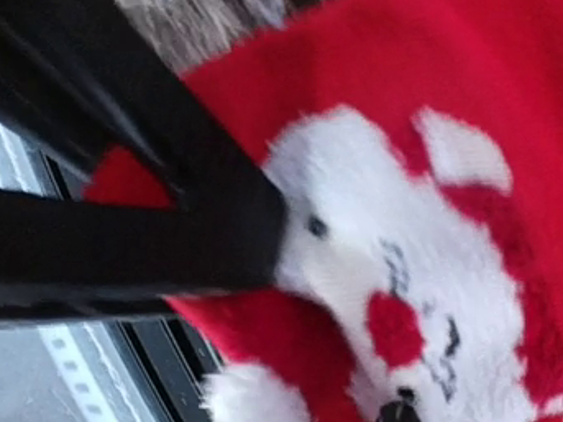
Input: What is the depth value of pixel (389, 4)?
Output: 0.072 m
Input: Would you say pixel (197, 58) or pixel (365, 243) is farther from the camera?
Output: Pixel (197, 58)
Input: How far is pixel (141, 260) from pixel (465, 186)?
Output: 0.043 m
Input: Hey, which is nearer the camera, pixel (160, 391) or pixel (465, 186)?
Output: Pixel (465, 186)
